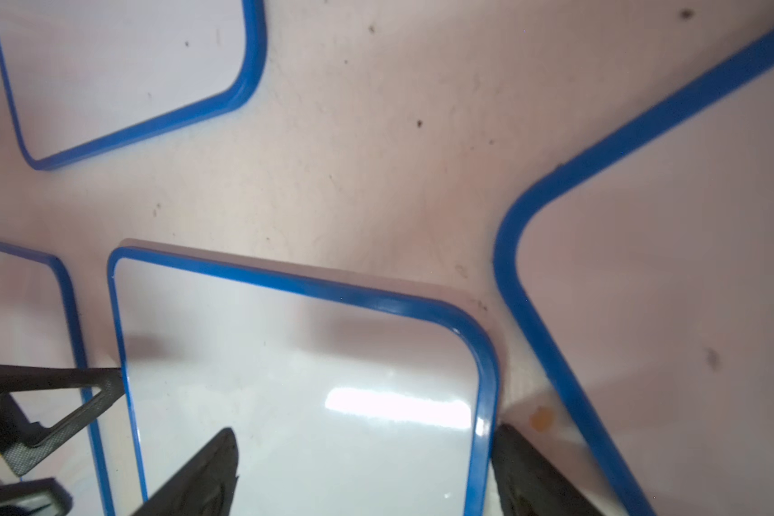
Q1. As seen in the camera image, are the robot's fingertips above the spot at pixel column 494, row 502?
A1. Yes.

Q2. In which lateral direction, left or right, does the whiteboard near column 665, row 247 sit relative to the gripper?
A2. Should be right.

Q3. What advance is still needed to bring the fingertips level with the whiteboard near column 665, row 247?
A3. 0.007 m along the approach axis.

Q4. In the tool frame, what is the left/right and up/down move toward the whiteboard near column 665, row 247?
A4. It's 0.072 m right and 0.059 m up in the gripper's frame.

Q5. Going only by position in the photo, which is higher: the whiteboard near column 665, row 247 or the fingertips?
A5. In the photo, the whiteboard near column 665, row 247 appears higher than the fingertips.

